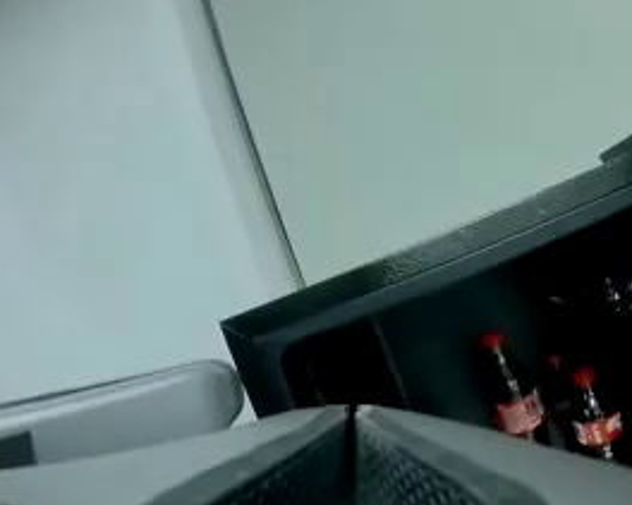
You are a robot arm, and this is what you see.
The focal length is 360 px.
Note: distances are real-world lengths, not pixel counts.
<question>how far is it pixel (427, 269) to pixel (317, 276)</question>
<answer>About 27.7 inches.</answer>
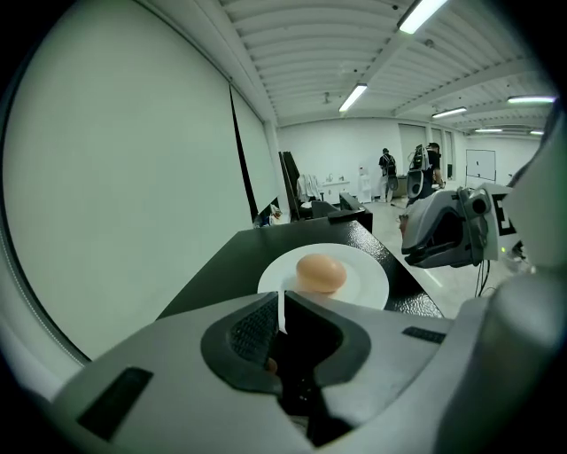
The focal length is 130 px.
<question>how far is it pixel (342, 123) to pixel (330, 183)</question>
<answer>About 76.5 inches.</answer>
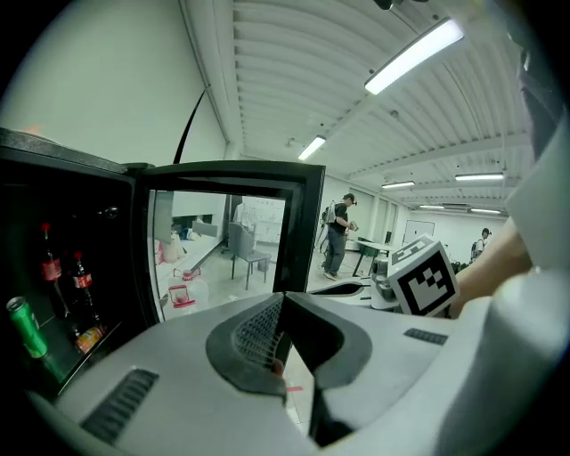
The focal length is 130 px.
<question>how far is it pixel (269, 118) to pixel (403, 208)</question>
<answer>About 220.2 inches.</answer>
